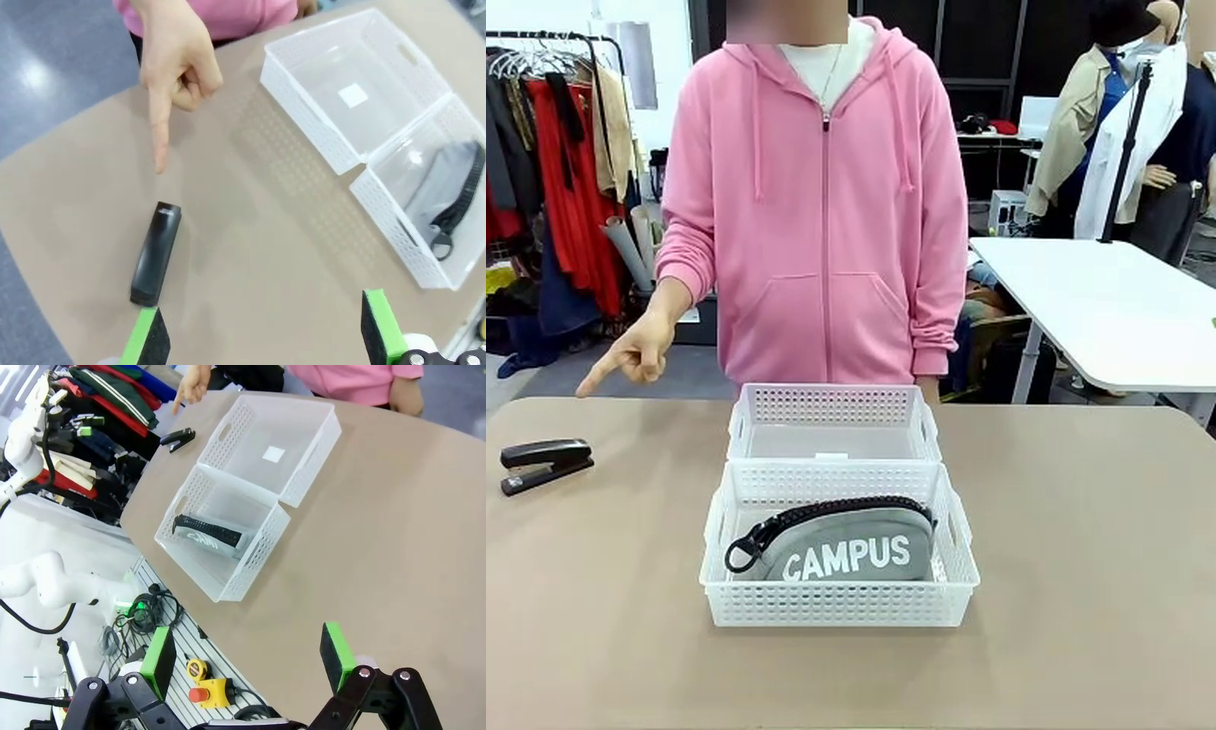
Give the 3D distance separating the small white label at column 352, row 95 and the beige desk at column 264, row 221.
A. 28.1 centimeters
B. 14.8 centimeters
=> A. 28.1 centimeters
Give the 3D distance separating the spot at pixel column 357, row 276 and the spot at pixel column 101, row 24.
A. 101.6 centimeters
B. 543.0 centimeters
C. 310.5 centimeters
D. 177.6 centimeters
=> D. 177.6 centimeters
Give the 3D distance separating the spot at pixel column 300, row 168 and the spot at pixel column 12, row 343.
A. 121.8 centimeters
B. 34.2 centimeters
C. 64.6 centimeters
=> A. 121.8 centimeters
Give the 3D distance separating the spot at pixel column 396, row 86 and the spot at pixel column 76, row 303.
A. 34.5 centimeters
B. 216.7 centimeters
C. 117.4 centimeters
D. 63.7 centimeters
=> D. 63.7 centimeters
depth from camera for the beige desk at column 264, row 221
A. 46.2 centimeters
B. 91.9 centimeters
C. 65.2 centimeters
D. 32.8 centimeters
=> A. 46.2 centimeters
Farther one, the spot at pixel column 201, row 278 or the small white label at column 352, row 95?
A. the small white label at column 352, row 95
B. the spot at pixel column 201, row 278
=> A. the small white label at column 352, row 95
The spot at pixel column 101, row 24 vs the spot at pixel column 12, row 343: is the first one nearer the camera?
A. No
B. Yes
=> A. No
